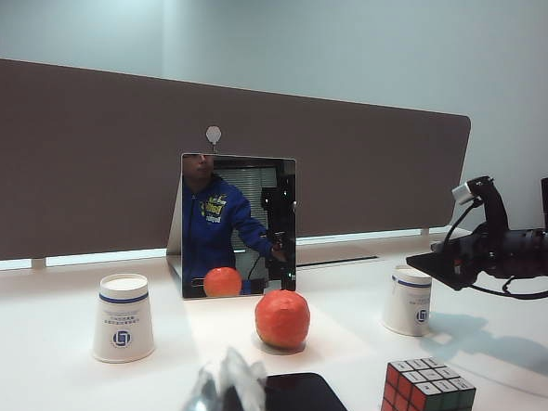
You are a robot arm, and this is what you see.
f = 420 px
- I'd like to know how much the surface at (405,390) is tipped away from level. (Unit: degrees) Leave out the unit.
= 88
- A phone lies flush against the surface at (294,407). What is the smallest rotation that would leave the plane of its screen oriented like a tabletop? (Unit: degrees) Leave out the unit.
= 1
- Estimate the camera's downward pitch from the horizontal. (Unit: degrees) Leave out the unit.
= 11
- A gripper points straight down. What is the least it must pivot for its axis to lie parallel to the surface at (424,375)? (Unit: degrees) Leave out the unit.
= 88
